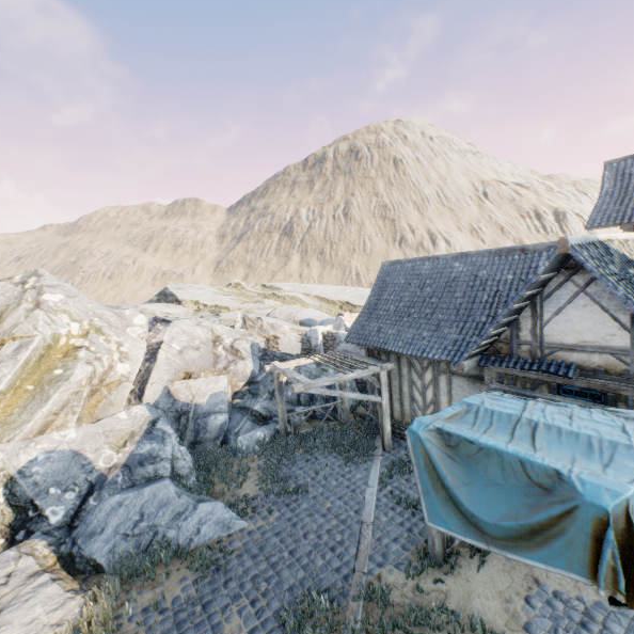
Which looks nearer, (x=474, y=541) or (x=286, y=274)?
(x=474, y=541)

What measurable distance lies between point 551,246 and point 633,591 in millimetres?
7969

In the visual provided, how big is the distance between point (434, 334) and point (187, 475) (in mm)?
8776

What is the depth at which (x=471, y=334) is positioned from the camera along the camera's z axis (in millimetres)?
10089

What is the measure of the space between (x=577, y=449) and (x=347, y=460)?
6.92m

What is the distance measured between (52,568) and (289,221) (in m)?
77.3

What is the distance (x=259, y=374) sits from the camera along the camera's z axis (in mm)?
16561

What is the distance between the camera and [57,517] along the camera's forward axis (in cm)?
880

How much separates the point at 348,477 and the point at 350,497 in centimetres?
95

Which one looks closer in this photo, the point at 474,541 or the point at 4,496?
the point at 474,541

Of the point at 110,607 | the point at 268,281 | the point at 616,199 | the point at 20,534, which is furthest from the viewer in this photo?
the point at 268,281

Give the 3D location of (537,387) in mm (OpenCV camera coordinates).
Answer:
(5204, 1670, 8217)

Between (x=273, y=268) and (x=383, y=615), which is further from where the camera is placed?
(x=273, y=268)

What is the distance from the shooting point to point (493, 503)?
5.56 m

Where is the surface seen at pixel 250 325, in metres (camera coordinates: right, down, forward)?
(-4.01, 0.46, 20.34)

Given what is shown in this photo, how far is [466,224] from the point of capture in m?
68.5

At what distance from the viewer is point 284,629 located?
20.1 feet

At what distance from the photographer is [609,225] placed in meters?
14.5

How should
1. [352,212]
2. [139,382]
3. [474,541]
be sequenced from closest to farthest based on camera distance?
[474,541]
[139,382]
[352,212]

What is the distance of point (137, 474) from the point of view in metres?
10.0

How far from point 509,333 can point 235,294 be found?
2388 cm

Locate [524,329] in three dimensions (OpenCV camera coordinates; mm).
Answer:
(5072, 291, 8494)

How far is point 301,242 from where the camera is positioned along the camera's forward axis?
7354 cm
